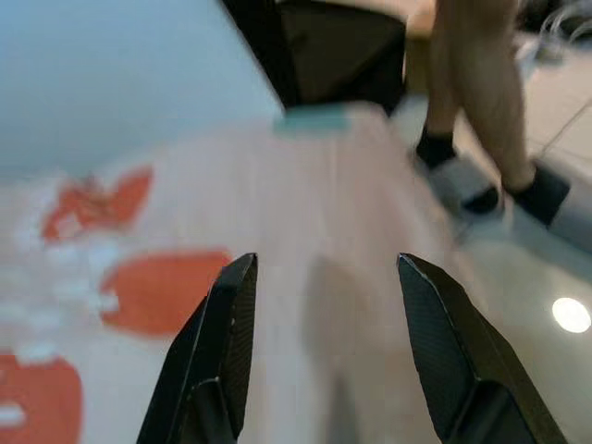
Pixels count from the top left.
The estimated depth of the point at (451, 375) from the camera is 7.5cm.
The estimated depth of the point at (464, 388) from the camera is 7.0cm.
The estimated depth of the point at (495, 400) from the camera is 6.7cm.
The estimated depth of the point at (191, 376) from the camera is 6.8cm.
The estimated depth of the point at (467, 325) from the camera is 7.6cm.
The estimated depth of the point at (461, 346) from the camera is 7.2cm.
